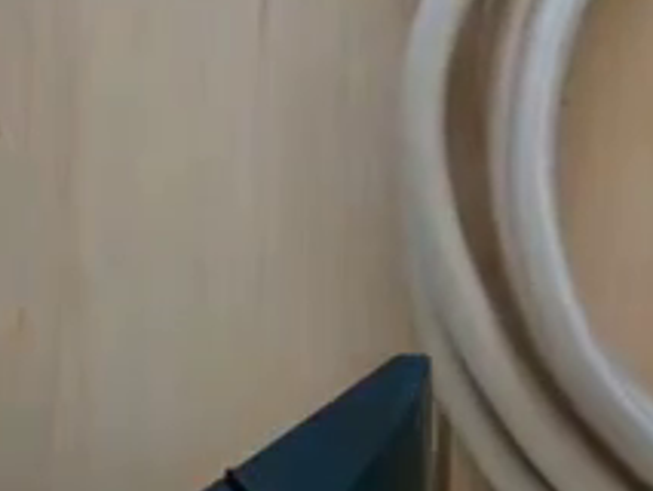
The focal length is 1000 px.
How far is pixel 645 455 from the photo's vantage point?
0.128 metres

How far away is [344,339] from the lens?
0.144 metres

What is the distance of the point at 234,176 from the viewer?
15.1cm

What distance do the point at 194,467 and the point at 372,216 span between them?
0.142 ft

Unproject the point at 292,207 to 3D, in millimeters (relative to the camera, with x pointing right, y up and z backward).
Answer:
(-4, 6, -149)

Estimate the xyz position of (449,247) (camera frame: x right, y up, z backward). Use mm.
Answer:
(18, 0, -138)

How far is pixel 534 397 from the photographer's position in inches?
5.22

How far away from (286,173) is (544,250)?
1.61 inches

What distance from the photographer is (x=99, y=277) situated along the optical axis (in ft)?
0.485

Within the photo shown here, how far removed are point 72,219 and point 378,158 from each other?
45mm

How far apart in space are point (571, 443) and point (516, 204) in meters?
0.034

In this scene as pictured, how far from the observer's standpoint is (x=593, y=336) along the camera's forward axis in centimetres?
13.1

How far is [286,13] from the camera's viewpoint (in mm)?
157

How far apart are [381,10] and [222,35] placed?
2.5 cm

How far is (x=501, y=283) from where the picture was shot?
140mm

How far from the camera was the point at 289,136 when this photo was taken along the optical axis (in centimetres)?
15.2

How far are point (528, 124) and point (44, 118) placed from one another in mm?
71

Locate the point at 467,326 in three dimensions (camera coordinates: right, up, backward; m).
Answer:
(0.020, -0.011, -0.137)
